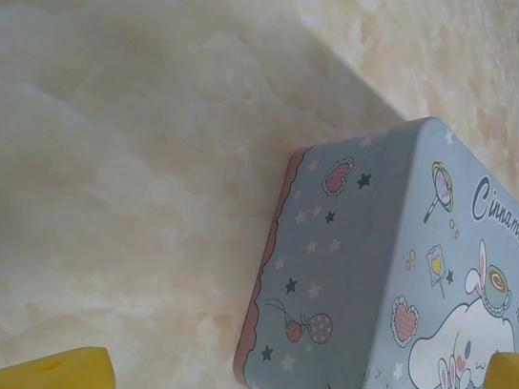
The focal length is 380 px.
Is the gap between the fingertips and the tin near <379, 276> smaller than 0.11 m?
Yes
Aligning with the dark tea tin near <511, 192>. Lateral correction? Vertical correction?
Not in this picture
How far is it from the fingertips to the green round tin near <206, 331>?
Not in frame
